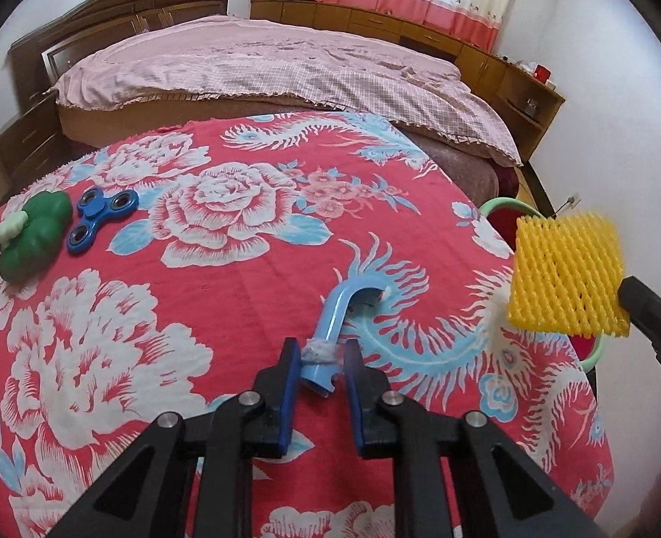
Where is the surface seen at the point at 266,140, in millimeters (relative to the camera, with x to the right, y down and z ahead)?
(-64, -130, 248)

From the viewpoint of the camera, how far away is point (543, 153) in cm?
150.6

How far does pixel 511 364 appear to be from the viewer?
14.9 cm

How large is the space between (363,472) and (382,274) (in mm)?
118

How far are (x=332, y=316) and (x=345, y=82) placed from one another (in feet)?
2.160

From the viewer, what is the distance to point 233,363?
125mm

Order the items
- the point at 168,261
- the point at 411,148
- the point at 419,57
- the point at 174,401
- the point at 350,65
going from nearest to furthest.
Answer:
the point at 174,401 < the point at 168,261 < the point at 411,148 < the point at 350,65 < the point at 419,57

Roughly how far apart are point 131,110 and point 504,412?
1.108 meters

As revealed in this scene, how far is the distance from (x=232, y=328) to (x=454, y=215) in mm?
206

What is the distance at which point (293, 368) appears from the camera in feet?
0.328

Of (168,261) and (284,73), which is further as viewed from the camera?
(284,73)

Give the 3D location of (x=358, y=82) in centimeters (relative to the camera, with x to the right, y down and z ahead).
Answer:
(7.2, -47.0, 56.9)

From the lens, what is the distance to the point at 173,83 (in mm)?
573

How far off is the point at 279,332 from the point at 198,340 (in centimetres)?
4.4

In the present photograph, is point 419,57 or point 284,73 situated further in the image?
point 419,57

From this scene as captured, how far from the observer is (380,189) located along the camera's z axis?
0.228 meters

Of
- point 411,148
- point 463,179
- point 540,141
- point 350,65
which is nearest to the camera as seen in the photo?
point 411,148

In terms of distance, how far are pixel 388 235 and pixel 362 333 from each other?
8.1 cm

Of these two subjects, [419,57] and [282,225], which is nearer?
[282,225]

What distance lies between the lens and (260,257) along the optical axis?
0.165 m

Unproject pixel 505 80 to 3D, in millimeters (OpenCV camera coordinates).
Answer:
(1555, -1676, 1601)

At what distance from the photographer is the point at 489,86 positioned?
5.850 ft

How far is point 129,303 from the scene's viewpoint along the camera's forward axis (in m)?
0.129
